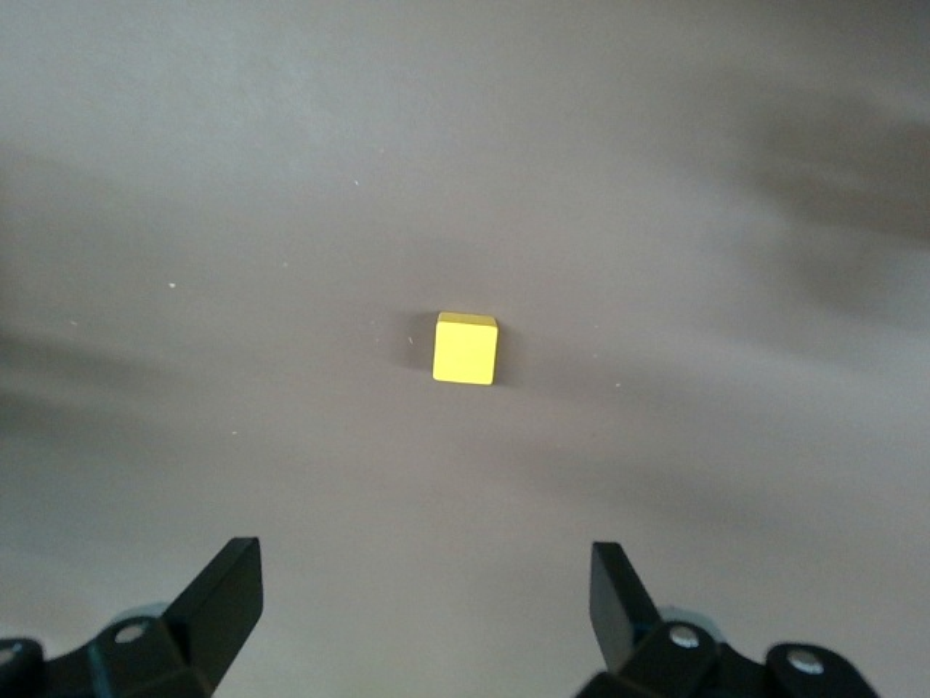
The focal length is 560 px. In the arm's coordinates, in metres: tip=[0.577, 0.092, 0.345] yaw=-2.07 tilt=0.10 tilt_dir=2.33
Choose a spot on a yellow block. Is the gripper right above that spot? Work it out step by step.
Yellow block: pixel (467, 338)
Spot straight below the gripper: (462, 348)
Gap right in the image ≈ 0.003 m
Gap up in the image ≈ 0.009 m
Image right, in the arm's axes = (cos(yaw), sin(yaw)) = (cos(-2.07), sin(-2.07)) = (-0.479, -0.878)
Image up, in the arm's axes = (-sin(yaw), cos(yaw)) = (0.878, -0.479)
Move = gap right * image right + gap up * image up = 0.003 * (-0.479, -0.878) + 0.009 * (0.878, -0.479) = (0.006, -0.007) m
Target = tip + move = (0.577, 0.092) + (0.006, -0.007) = (0.583, 0.085) m
Distance to move = sqrt(0.006^2 + (-0.007)^2) = 0.009 m
Lined up (within 0.02 m)? 0.009 < 0.02, so yes
